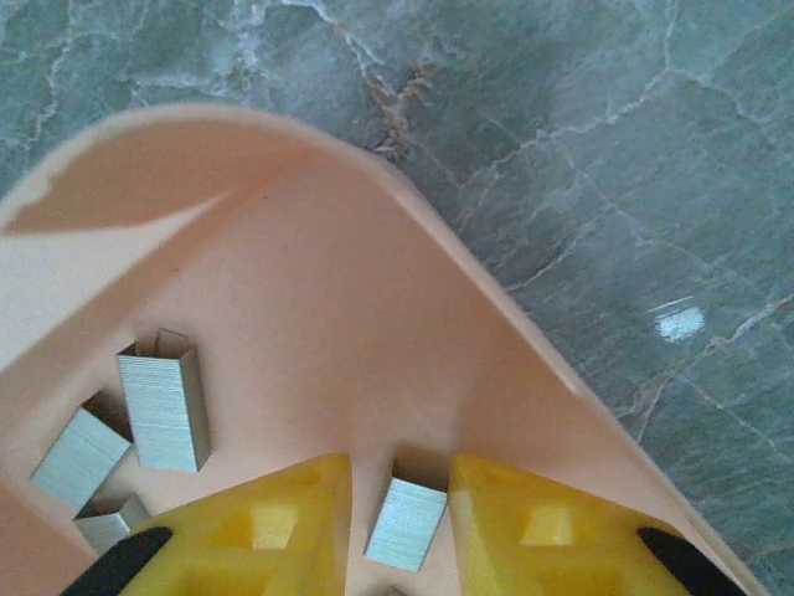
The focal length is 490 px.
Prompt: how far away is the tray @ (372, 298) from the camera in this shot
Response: 8.6 centimetres

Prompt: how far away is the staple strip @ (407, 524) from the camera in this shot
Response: 9.7 centimetres

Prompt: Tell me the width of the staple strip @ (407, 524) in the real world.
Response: 1.2 centimetres

